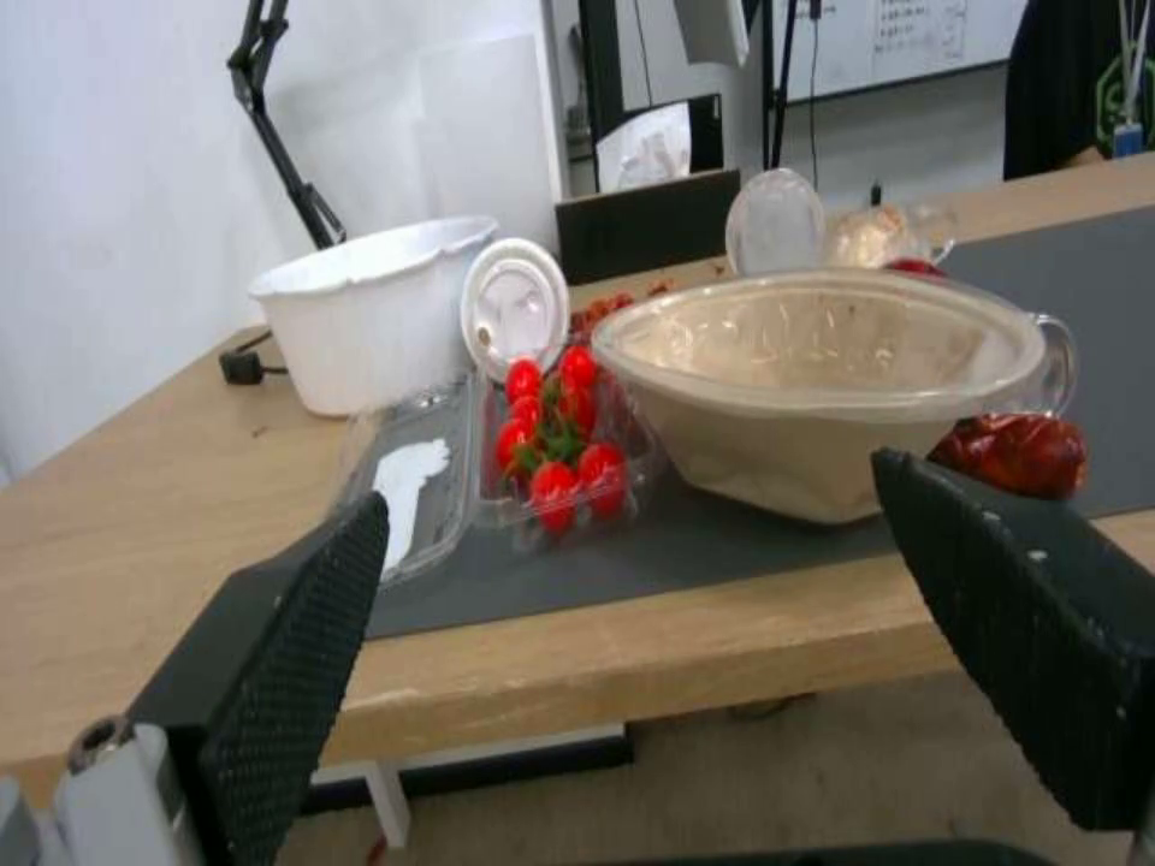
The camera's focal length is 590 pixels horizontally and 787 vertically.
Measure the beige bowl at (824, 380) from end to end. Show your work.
Physical size ≈ 12.6 cm
Edge pixels: (809, 272), (845, 521)
Size in pixels = sqrt((845 - 809)^2 + (521 - 272)^2) = 252 px
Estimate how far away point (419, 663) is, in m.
0.252
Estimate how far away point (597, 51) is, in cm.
95.9
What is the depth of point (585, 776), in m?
1.115
